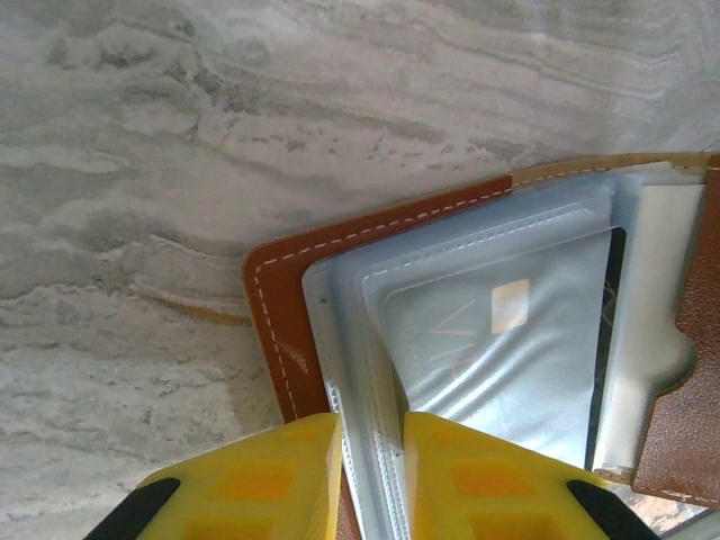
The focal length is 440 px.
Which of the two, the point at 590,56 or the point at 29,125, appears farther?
the point at 590,56

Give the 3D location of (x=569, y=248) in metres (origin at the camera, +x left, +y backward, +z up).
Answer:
(-0.043, -0.093, 0.005)

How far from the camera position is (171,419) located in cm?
8.8

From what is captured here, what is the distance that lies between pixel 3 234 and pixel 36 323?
15 millimetres

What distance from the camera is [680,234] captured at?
97 mm

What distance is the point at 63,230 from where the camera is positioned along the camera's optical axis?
67 mm

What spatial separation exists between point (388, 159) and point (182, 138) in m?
0.036

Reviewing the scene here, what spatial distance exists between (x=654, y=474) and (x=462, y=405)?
0.073 metres

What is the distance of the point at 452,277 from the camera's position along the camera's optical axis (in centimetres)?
8.5

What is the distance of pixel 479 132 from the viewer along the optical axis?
0.087m

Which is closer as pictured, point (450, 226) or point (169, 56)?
point (169, 56)

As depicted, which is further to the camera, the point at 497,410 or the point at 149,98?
the point at 497,410

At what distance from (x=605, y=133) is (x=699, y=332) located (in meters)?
0.054

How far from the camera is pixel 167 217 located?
0.236 feet

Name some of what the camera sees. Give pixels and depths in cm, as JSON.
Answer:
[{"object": "pale silvery credit card", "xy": [506, 360], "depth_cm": 9.8}]

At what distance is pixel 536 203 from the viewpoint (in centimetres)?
8.8

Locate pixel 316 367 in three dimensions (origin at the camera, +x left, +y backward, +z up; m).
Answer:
(0.010, -0.086, -0.019)

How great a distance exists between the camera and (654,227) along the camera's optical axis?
9.7 cm
